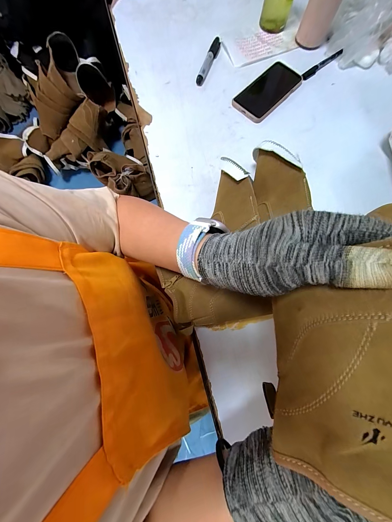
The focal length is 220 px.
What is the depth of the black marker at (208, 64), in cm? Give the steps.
Edge pixels: (219, 38), (197, 85)
Physical span across the view ≈ 11.8 cm
Span in pixels = √((219 − 197)² + (85 − 38)²) = 52 px
Distance = focal length × physical span ÷ span in pixels = 220 × 11.8 ÷ 52 = 49.9 cm
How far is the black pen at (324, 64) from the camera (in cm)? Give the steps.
Edge pixels: (302, 79), (342, 49)
Physical span across the view ≈ 11.9 cm
Span in pixels = √((342 − 302)² + (79 − 49)²) = 50 px
Distance = focal length × physical span ÷ span in pixels = 220 × 11.9 ÷ 50 = 52.4 cm
